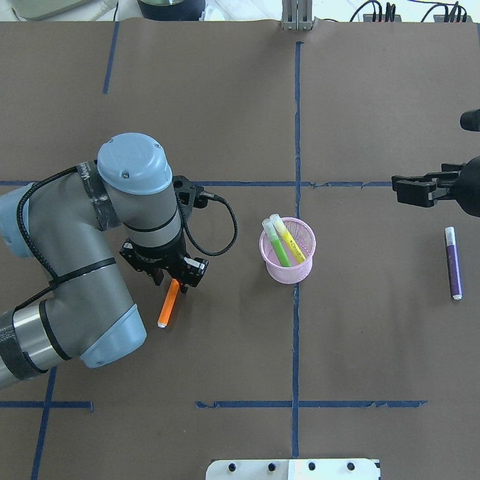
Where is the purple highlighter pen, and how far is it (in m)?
(454, 267), 0.833 m
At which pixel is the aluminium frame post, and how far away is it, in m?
(297, 15), 0.992 m
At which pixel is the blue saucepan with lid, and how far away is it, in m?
(154, 10), 1.103 m
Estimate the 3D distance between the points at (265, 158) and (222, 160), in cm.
8.4
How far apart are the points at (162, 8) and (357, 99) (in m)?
0.52
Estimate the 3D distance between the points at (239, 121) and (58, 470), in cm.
68.0
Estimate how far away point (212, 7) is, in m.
1.15
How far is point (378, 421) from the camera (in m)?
0.75
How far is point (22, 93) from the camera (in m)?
0.97
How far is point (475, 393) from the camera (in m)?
0.77
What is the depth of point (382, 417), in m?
0.75
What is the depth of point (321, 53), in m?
1.01
